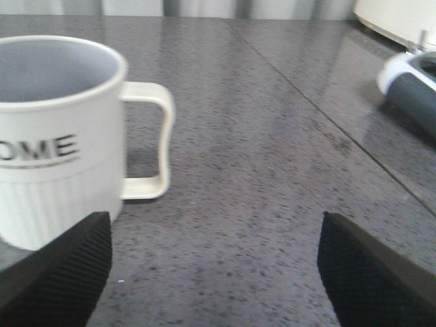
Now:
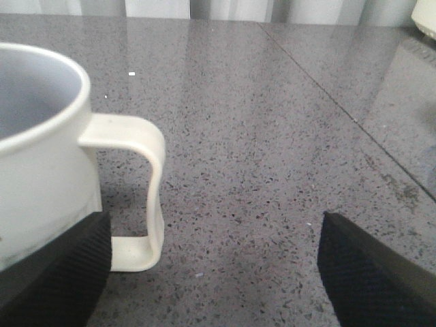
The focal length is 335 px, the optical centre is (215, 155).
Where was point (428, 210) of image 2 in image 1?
[357, 156]
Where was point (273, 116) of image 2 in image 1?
[241, 95]
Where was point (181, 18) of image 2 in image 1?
[155, 16]
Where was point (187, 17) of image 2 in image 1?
[161, 15]
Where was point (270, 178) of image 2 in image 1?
[241, 139]
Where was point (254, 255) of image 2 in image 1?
[233, 188]
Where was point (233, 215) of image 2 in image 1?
[214, 165]
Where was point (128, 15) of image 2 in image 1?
[106, 14]
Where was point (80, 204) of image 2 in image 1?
[117, 143]
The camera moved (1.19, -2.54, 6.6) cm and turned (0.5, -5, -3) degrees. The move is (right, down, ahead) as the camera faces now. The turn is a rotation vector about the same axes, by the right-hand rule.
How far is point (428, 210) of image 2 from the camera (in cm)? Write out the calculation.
In image 1: (357, 156)
Lens distortion: small
Without the rotation = (357, 156) rotated by (-0.5, 5, 3) degrees = (393, 168)
Shift in y = 168 - 210 = -42 px
Pixels from centre = 168 - 155 = 13 px
Depth = (focal length × move down - pixels from centre × move ahead) / shift = (335 × (-2.54) - 13 × 6.6) / (-42) = (-850.9 - 85.8) / (-42) = -936.7 / (-42) = 22.3 cm
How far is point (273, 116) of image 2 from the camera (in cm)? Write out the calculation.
In image 1: (241, 95)
Lens distortion: small
Without the rotation = (241, 95) rotated by (-0.5, 5, 3) degrees = (274, 100)
Shift in y = 100 - 116 = -16 px
Pixels from centre = 100 - 155 = -55 px
Depth = (focal length × move down - pixels from centre × move ahead) / shift = (335 × (-2.54) - (-55) × 6.6) / (-16) = (-850.9 - (-363)) / (-16) = -487.9 / (-16) = 30.5 cm
